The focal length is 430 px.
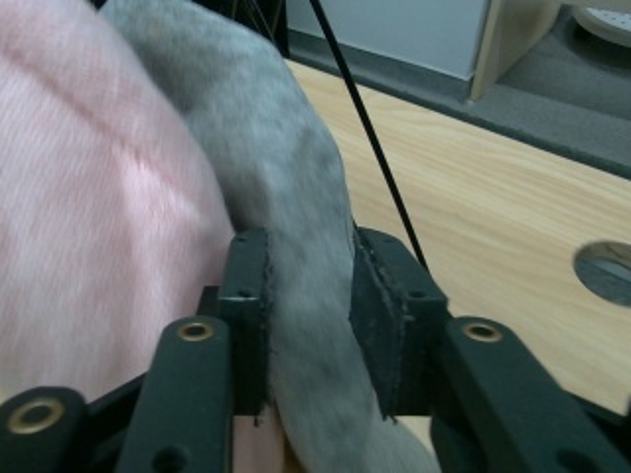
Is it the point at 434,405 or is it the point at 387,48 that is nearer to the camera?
the point at 434,405

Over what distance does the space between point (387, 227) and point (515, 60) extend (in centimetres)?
148.4

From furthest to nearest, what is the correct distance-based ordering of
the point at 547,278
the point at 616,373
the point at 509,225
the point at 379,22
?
the point at 379,22
the point at 509,225
the point at 547,278
the point at 616,373

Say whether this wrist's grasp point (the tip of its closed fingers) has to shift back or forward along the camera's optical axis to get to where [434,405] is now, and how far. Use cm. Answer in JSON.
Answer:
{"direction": "back", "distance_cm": 3.4}

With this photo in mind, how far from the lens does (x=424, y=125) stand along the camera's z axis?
380mm

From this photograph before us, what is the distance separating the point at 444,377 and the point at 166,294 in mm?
54

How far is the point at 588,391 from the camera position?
22.7 cm

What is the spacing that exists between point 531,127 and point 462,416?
1415 mm

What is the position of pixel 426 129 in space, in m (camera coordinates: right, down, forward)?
(0.094, -0.092, 0.375)

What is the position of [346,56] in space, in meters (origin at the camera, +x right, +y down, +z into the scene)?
(0.107, -0.652, 1.560)

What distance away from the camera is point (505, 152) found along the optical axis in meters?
0.35

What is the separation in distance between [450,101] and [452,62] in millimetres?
119

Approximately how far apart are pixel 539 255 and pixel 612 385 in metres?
0.08

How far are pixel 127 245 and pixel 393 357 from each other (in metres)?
0.07

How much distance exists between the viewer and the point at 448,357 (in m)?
0.07

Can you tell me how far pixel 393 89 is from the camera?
1.47 meters

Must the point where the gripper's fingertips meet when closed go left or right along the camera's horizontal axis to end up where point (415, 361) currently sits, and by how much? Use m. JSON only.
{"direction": "right", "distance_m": 0.020}

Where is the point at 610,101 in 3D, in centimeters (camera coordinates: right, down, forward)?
(86.5, -40.0, 134.4)

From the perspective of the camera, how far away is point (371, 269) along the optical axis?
95mm

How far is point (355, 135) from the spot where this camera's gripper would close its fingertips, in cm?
28.2

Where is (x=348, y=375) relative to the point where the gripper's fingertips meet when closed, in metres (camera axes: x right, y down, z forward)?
(0.010, 0.028, -0.005)

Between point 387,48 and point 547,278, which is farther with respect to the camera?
point 387,48

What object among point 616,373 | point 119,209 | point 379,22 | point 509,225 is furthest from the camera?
point 379,22

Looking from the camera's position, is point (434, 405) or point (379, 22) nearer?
point (434, 405)

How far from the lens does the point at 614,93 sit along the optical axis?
136.6 cm

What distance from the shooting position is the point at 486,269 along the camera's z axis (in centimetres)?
27.9

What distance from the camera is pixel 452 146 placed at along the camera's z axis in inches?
14.08
